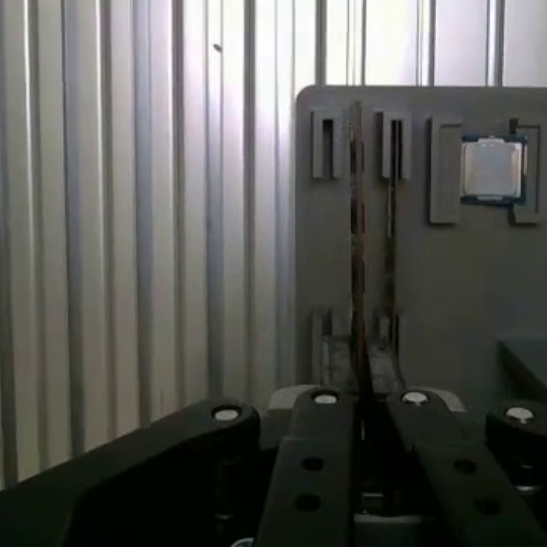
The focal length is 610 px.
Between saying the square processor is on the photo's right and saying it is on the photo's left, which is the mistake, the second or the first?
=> the second
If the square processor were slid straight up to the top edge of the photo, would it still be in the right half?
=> yes
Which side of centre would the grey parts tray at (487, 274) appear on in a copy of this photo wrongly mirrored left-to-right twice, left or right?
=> right
